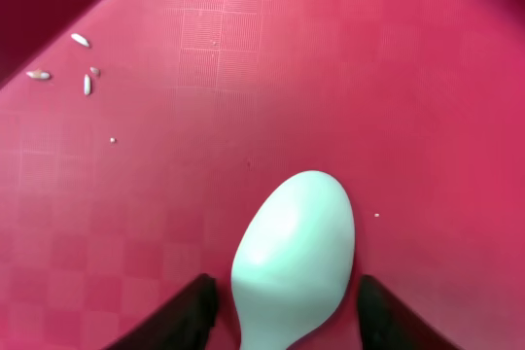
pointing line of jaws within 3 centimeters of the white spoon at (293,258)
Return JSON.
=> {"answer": true}
